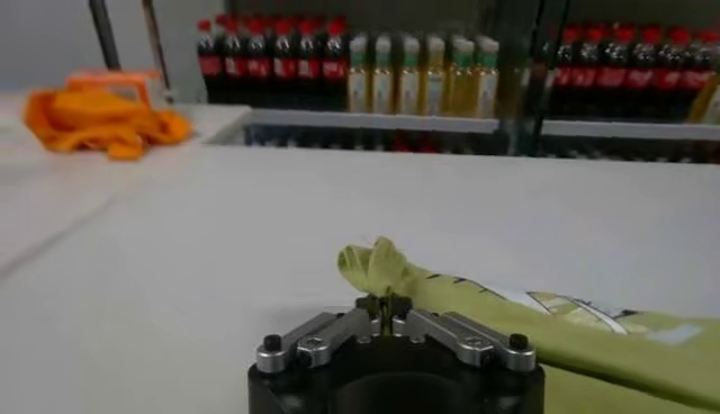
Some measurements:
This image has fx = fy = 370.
point (430, 66) camera depth: 100.9cm
point (690, 366) camera depth: 23.1cm
point (232, 161) camera depth: 54.9cm
